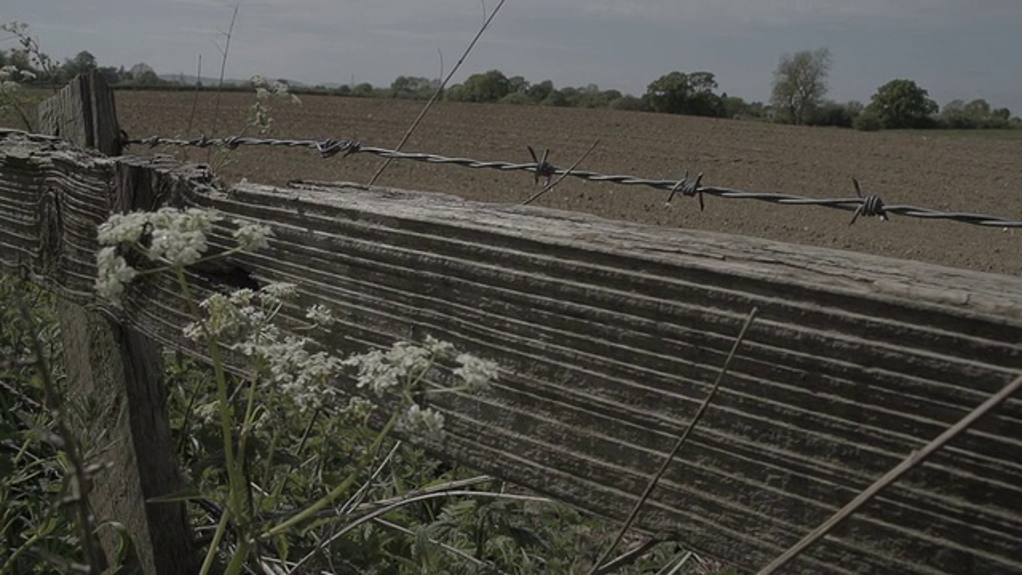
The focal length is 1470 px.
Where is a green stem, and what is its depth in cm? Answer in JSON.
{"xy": [339, 487], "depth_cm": 65.0}
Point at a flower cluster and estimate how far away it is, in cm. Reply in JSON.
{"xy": [269, 339], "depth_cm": 71.0}
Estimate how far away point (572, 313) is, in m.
0.649
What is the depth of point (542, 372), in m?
0.666
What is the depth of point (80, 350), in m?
0.982
